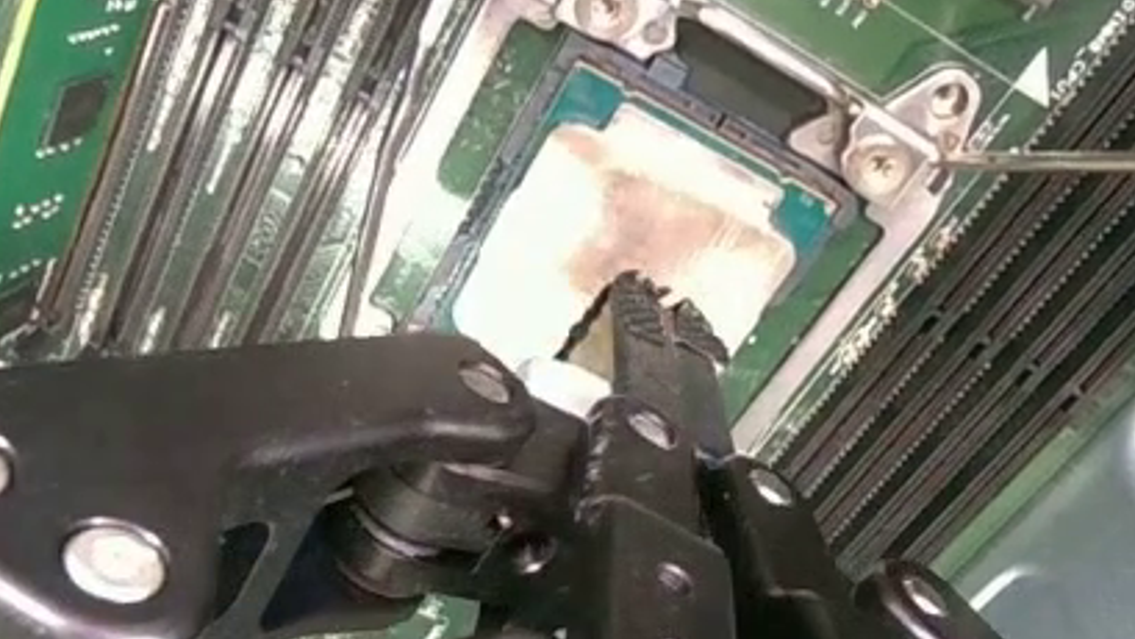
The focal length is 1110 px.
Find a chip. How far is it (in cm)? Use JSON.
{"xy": [84, 98], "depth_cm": 14.5}
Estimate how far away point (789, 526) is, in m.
0.119
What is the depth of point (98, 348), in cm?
17.9
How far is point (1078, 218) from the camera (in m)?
0.169
